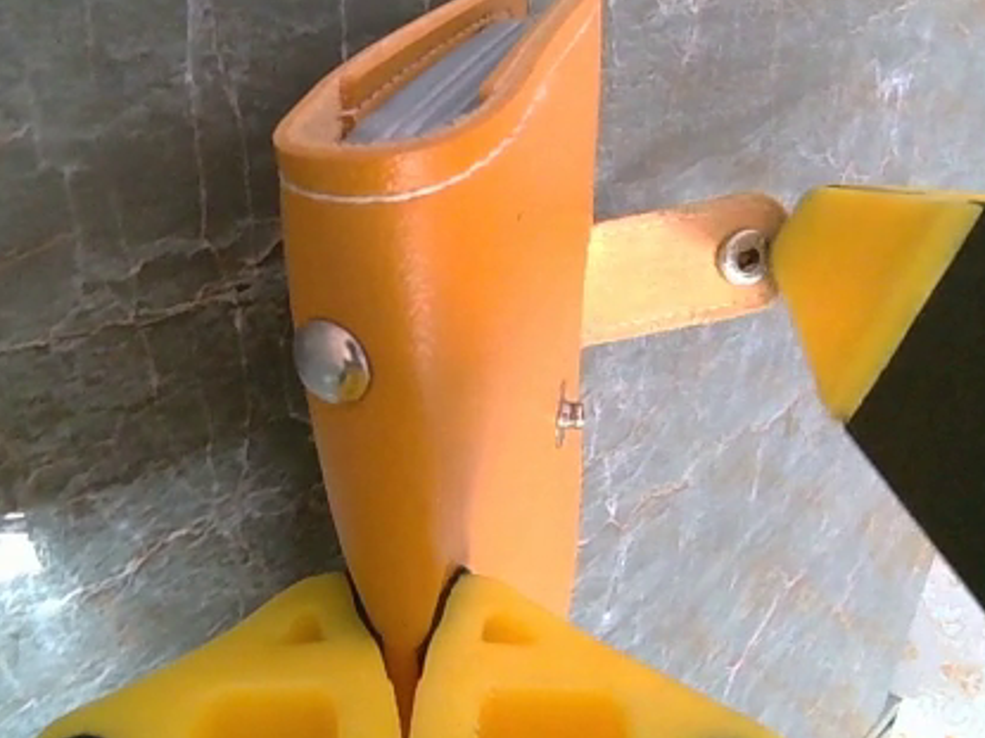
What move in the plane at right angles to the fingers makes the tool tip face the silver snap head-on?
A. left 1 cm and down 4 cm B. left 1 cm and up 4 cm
B. left 1 cm and up 4 cm
